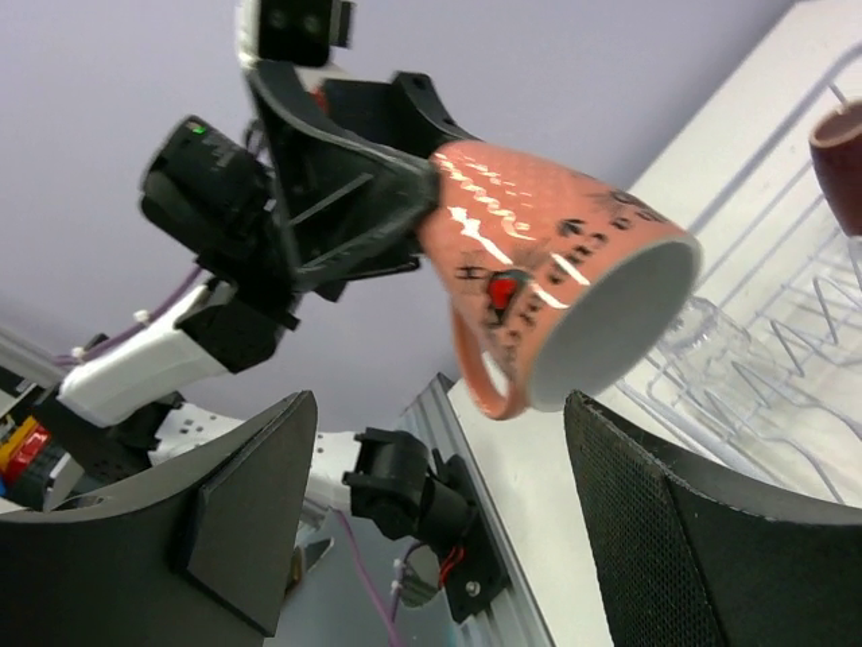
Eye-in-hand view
how far r the fingers from the mug at (567, 276)
A. 4.8 cm
B. 7.8 cm
A.
The rack at (783, 275): left or right of the hand?
A. right
B. left
A.
I'd like the distance from the camera to the rack at (783, 275).
A. 45.2 cm
B. 81.5 cm
A.
